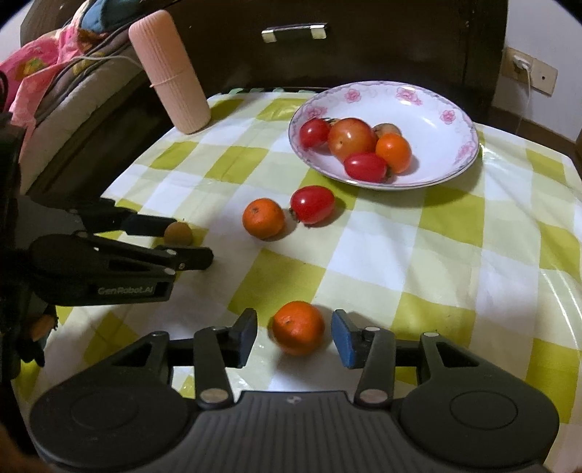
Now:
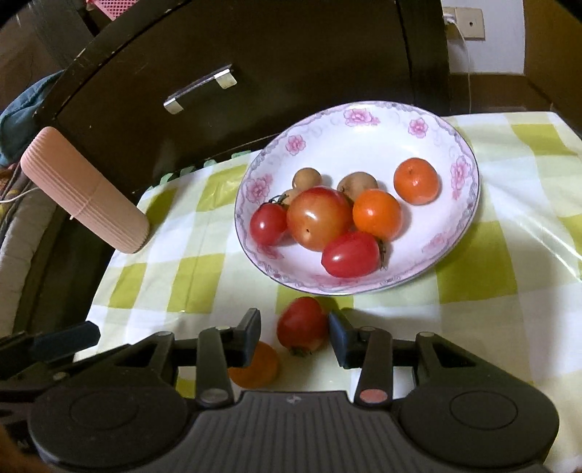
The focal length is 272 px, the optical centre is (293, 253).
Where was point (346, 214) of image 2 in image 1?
[372, 143]
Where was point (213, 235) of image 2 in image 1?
[264, 137]
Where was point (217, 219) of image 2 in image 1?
[271, 127]
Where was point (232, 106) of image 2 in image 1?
[314, 53]
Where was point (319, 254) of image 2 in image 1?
[342, 165]
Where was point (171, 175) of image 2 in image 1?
[241, 89]
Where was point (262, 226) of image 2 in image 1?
[309, 131]
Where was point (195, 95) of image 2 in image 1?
[289, 35]
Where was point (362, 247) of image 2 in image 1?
[375, 163]
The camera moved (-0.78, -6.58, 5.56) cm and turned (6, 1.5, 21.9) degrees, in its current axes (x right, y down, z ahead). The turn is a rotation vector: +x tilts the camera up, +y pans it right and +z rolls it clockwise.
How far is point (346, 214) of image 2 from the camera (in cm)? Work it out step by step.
In image 1: (372, 143)
Lens distortion: too large to triangulate
Estimated depth ≈ 16.8 cm
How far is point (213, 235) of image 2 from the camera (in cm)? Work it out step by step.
In image 1: (264, 137)
Lens distortion: too large to triangulate
Estimated depth ≈ 25.8 cm
